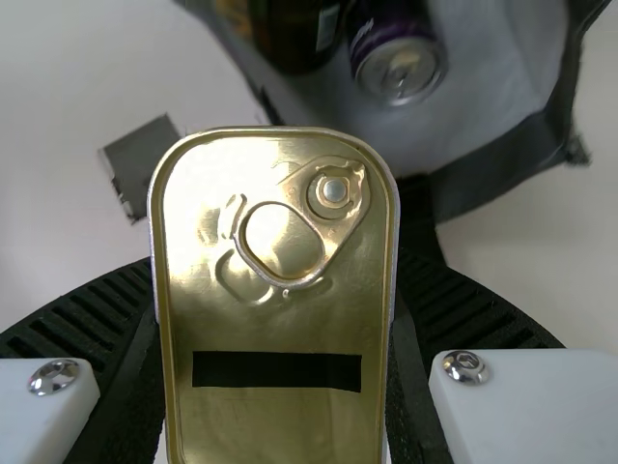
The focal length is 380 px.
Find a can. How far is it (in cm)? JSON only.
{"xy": [275, 219], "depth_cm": 8.3}
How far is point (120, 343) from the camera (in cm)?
7.6
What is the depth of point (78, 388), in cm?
6.1
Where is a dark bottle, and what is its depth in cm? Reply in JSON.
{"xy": [296, 34], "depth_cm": 25.0}
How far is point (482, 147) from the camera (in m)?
0.21
